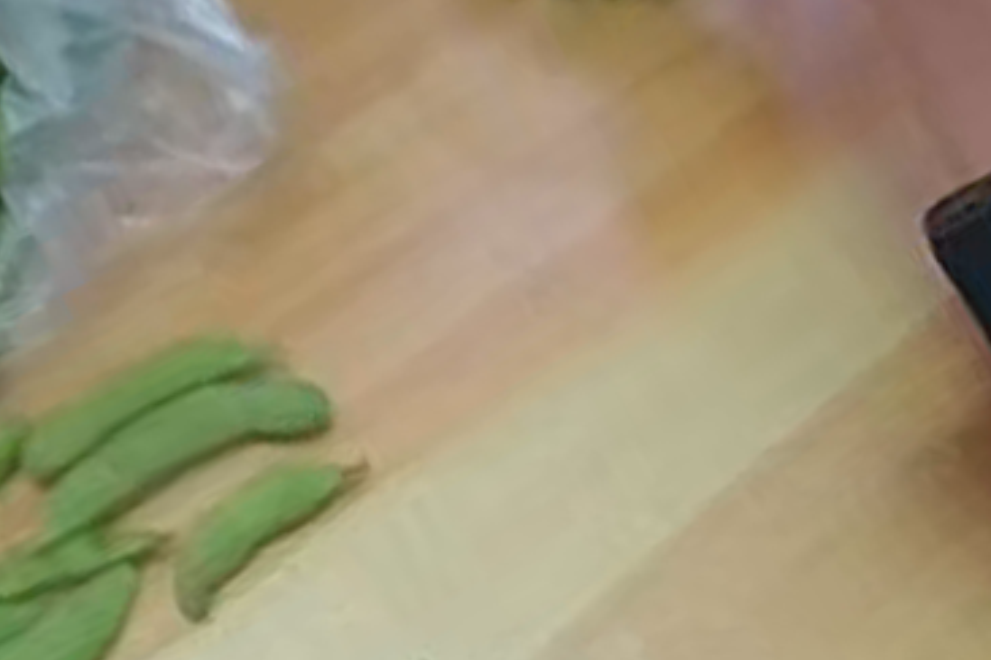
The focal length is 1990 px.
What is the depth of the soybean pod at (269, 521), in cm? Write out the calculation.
Edge pixels: (184, 615), (359, 461)
Physical span ≈ 4.9 cm
Span in the image = √((359 − 184)² + (615 − 461)²) = 233 px
Depth = focal length × physical span ÷ span in the image = 1990 × 4.9 ÷ 233 = 41.8 cm
